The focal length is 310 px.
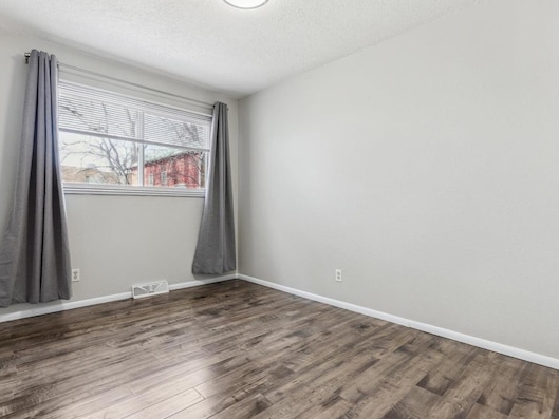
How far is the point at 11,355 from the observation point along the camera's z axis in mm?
1986

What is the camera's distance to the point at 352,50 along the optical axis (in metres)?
2.96

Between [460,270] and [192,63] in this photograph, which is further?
[192,63]

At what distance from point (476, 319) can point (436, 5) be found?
2306 mm

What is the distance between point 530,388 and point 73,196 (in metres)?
3.73

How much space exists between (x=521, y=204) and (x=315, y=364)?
171cm

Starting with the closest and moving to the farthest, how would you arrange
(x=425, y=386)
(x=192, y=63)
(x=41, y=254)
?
(x=425, y=386) < (x=41, y=254) < (x=192, y=63)

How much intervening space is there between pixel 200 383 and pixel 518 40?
2.94 meters

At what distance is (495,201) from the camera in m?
2.21

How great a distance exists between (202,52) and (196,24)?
466mm

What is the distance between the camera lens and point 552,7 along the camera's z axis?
6.60 feet

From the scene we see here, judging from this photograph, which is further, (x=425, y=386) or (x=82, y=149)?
(x=82, y=149)

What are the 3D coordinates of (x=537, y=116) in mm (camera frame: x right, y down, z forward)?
(1646, -594, 2049)

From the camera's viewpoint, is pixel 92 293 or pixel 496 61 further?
pixel 92 293

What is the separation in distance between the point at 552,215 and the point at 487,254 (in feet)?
1.44

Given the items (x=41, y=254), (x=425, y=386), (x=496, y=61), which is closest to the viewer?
(x=425, y=386)

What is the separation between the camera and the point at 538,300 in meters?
2.04

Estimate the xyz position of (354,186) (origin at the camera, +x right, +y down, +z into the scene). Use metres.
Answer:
(0.71, -0.22, 3.00)

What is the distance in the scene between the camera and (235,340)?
2287 millimetres

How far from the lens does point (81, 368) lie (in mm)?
1836

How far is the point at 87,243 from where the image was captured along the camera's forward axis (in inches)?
118

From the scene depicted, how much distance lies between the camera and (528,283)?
2076 millimetres

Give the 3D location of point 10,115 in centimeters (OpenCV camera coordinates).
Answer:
(-231, -81, 259)
